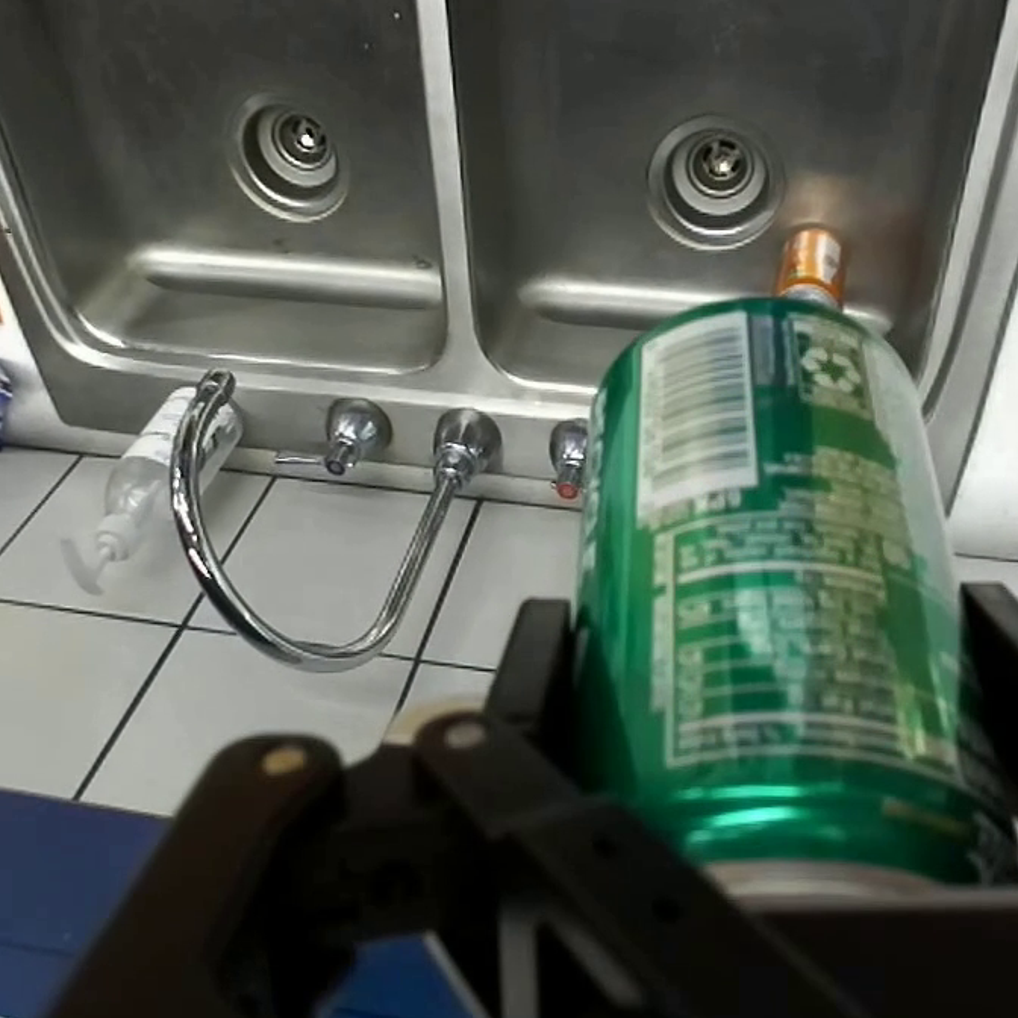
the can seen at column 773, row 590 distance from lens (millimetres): 135
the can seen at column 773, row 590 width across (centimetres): 5
